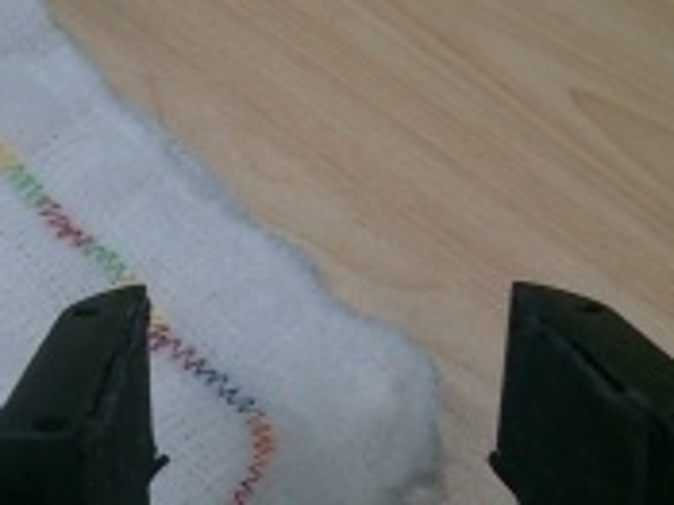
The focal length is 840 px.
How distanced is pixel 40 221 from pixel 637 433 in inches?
4.30

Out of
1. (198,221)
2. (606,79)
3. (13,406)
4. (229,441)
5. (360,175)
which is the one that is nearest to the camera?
(13,406)

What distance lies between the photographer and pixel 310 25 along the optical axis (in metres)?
0.19

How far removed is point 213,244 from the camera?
0.15 m

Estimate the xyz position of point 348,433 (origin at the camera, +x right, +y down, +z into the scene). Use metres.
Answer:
(0.002, 0.028, 0.129)

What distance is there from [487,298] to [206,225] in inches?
2.18

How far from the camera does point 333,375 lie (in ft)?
0.44

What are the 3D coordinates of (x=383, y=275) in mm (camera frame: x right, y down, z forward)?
(8, 5, 163)

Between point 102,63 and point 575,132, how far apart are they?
0.341 ft

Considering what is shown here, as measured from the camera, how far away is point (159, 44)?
18.6cm

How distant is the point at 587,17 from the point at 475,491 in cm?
12.0

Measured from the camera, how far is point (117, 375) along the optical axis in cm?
7.6

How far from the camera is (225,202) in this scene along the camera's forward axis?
0.511 ft

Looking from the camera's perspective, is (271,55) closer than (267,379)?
No

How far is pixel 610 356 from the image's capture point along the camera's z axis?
80 millimetres

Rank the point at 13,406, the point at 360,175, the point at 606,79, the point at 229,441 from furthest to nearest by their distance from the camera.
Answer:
the point at 606,79, the point at 360,175, the point at 229,441, the point at 13,406

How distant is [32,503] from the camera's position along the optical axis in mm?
64

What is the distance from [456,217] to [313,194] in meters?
0.03

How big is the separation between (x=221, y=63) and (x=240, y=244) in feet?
0.18

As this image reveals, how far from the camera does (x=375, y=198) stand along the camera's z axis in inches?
6.76

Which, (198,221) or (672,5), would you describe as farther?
(672,5)

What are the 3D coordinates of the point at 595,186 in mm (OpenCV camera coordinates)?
(53, -13, 180)

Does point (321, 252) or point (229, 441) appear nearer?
point (229, 441)
